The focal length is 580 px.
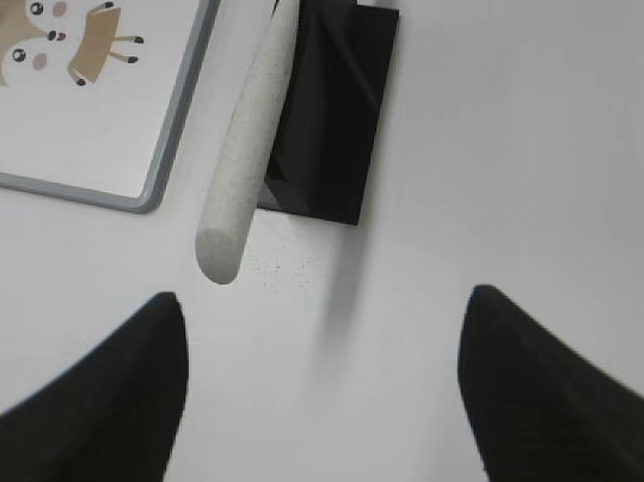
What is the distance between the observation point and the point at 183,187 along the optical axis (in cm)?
39.5

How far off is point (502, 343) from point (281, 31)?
0.196m

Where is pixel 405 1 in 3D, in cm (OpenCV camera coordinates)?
(5.9, -16.9, 40.7)

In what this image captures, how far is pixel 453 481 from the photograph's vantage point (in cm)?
34.1

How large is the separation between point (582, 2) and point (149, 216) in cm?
32.6

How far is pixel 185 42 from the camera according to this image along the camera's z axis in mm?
410

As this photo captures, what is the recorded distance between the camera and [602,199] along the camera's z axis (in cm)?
36.4

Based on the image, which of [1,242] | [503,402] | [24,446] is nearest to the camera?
[24,446]

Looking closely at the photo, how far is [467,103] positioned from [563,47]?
0.246ft

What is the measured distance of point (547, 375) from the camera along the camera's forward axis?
86 millimetres

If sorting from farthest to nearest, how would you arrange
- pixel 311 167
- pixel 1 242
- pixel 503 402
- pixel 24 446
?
pixel 1 242 → pixel 311 167 → pixel 503 402 → pixel 24 446

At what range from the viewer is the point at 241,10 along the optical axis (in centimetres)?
41.8

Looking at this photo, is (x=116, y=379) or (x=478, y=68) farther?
(x=478, y=68)

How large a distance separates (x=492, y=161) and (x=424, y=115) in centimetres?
5.4

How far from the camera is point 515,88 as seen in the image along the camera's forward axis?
385 millimetres

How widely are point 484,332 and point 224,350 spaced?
28.3cm

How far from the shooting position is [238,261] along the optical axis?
0.233 metres

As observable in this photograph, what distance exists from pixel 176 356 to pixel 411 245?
0.890ft

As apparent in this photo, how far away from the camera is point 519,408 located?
92 millimetres

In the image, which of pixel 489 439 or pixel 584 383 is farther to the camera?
pixel 489 439

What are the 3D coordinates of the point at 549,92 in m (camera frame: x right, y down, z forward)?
(0.149, -0.098, 0.382)

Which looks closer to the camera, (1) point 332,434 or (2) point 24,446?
(2) point 24,446

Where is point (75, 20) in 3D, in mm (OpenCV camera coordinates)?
(-177, -159, 422)
